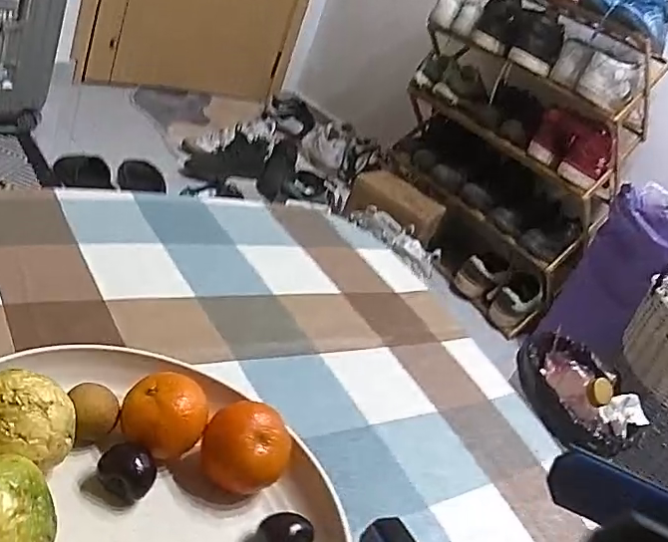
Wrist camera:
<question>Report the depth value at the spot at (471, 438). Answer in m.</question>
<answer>0.41 m</answer>
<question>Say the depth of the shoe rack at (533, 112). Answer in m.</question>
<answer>1.65 m</answer>
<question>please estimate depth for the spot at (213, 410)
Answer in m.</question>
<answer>0.30 m</answer>
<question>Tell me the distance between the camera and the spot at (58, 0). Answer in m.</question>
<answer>1.44 m</answer>
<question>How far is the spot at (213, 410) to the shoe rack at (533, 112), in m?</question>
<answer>1.58 m</answer>
